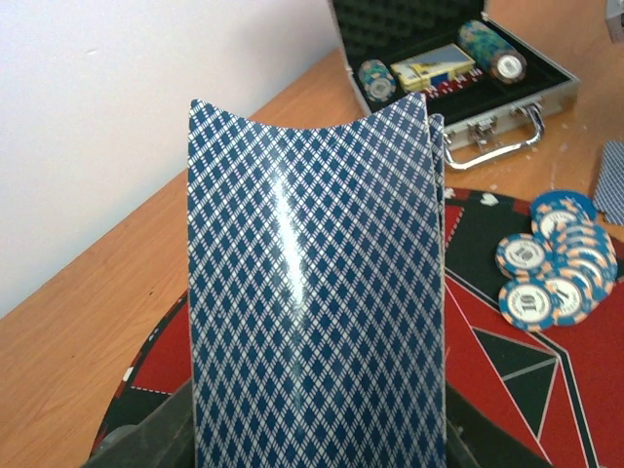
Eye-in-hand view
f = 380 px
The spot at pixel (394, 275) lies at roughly 0.07 m from the camera.
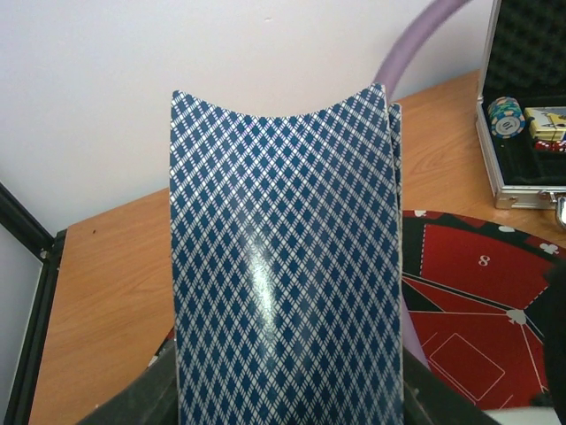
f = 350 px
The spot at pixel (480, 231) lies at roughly 0.38 m from the camera.
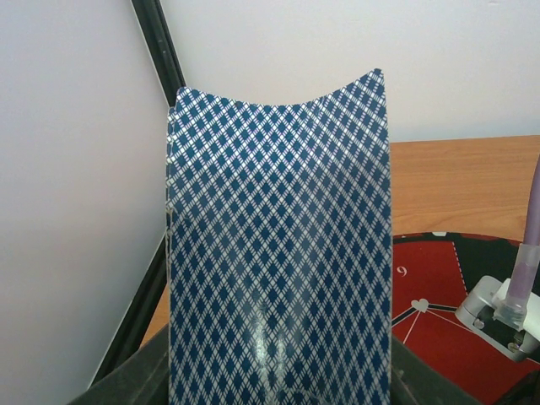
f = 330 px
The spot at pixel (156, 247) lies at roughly 0.52 m from the camera.
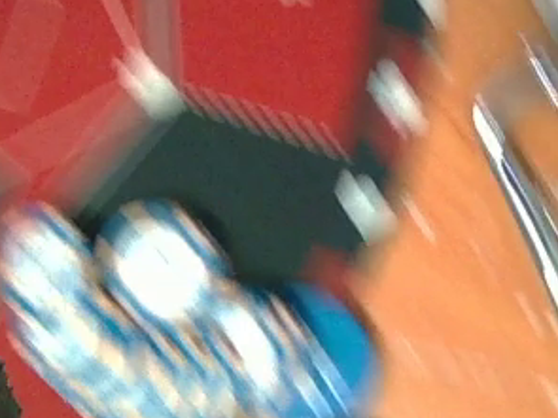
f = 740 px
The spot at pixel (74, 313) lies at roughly 0.28 m from the camera.
